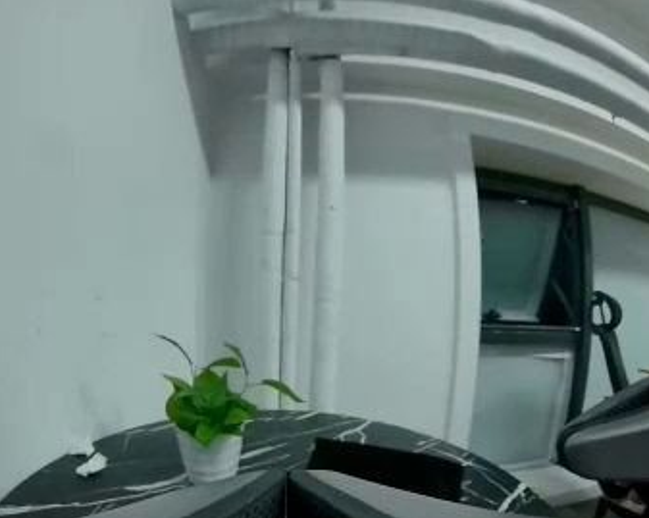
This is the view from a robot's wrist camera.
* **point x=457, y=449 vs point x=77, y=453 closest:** point x=77, y=453
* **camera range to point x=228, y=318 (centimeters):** 106.6
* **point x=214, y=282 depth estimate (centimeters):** 109.4
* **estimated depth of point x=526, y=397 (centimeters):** 142.0
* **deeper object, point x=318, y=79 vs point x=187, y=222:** point x=318, y=79
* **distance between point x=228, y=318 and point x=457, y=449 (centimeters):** 88.3
